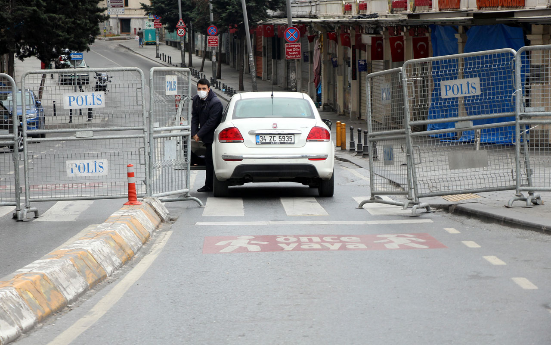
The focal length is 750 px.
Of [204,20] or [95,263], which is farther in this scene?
[204,20]

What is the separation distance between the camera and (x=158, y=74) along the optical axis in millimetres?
10469

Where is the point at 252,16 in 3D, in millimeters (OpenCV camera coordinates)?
(-1499, -10154, 49000)

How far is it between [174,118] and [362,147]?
1179 cm

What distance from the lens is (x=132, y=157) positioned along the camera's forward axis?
10352 millimetres

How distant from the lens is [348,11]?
3394cm

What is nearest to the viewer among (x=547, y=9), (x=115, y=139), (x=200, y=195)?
(x=115, y=139)

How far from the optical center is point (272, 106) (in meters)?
11.7

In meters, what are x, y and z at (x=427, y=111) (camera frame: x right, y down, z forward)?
(2.02, -0.80, 9.98)

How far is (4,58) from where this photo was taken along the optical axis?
183 feet

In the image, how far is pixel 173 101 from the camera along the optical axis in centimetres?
1086

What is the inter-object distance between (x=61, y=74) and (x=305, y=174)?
3705 millimetres

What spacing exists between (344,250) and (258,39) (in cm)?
5492

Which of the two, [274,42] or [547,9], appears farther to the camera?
[274,42]

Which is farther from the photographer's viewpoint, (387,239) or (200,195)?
(200,195)

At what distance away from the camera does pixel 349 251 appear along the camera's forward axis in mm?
7574

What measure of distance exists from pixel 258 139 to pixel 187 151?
1.10 metres

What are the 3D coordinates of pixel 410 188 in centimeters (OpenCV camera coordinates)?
(182, 22, 1016)

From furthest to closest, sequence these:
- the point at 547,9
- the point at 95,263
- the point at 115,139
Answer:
the point at 547,9, the point at 115,139, the point at 95,263

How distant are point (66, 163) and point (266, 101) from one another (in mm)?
3321

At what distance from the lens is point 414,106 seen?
1009 cm

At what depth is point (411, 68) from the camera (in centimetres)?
1027

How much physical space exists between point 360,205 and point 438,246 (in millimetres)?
3160
